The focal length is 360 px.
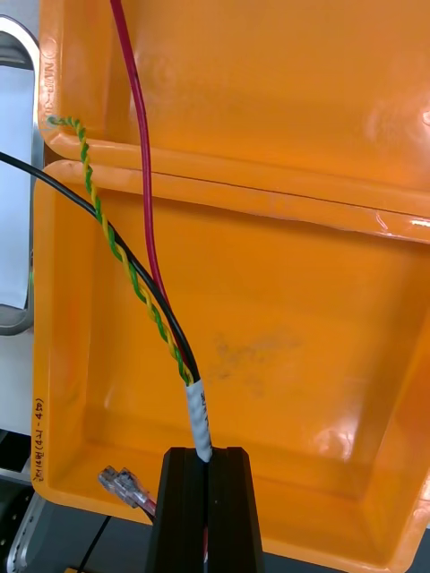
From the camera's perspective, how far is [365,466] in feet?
1.159

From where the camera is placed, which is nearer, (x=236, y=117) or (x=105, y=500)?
(x=236, y=117)

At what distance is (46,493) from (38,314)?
17.7 centimetres

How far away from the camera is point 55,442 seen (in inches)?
12.51

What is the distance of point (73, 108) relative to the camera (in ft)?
0.801

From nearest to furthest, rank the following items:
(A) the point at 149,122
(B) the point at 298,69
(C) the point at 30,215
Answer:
(B) the point at 298,69
(A) the point at 149,122
(C) the point at 30,215

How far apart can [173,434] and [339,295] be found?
21.9cm

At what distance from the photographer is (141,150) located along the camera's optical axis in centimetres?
23.3

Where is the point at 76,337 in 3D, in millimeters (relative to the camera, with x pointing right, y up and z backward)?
(-121, -47, -326)

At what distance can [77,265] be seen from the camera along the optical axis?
0.300 meters

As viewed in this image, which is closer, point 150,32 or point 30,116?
point 150,32

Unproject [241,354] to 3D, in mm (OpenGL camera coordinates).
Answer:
(32, -64, -333)

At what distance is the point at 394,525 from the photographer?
0.301 m

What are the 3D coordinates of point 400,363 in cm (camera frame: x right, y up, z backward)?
(17.6, -7.1, -31.9)

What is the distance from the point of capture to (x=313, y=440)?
1.150ft

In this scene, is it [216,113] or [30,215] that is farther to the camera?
[30,215]

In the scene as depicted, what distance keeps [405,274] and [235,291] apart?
145 millimetres

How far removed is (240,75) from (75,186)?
152 millimetres

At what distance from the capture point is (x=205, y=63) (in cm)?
27.1

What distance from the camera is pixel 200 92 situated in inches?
10.90

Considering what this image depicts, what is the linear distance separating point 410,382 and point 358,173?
19.1cm

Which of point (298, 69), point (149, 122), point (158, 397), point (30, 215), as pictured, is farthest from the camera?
point (158, 397)

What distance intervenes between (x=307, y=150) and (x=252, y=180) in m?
0.081
